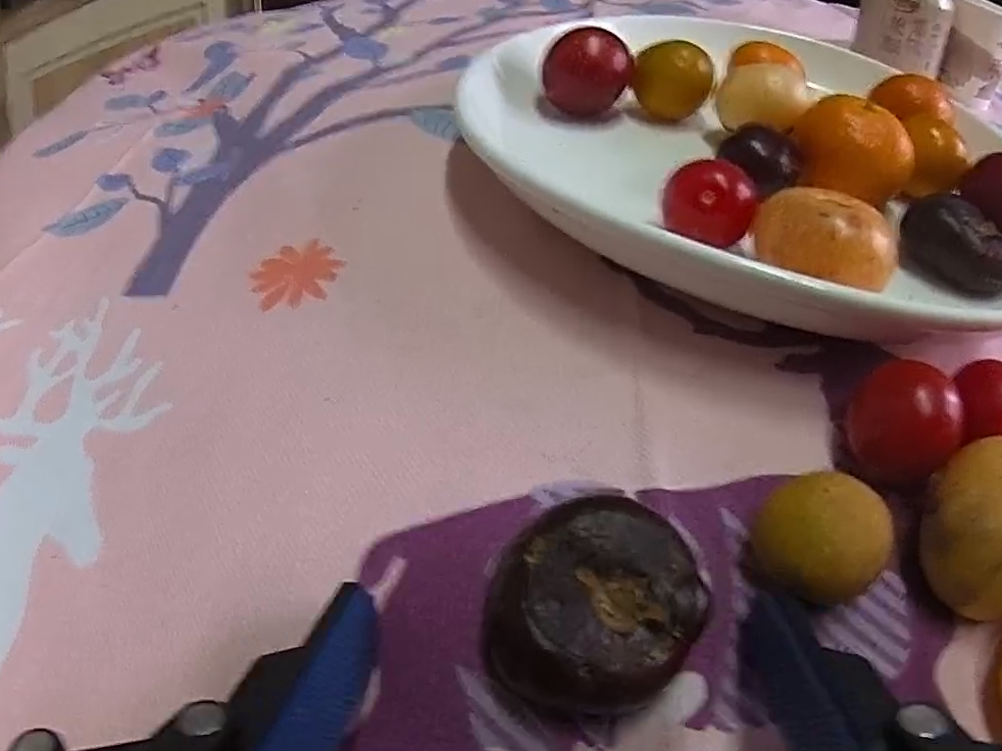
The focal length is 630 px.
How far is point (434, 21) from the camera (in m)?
0.354
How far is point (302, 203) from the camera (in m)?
0.210
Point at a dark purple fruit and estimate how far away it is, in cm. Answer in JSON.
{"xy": [598, 595], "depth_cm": 10.3}
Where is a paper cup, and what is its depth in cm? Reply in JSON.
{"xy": [983, 38], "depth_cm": 29.9}
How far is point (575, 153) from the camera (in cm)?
22.3
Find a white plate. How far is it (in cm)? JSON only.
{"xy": [603, 171], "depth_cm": 21.6}
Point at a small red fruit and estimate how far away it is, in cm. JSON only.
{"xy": [586, 70], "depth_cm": 22.3}
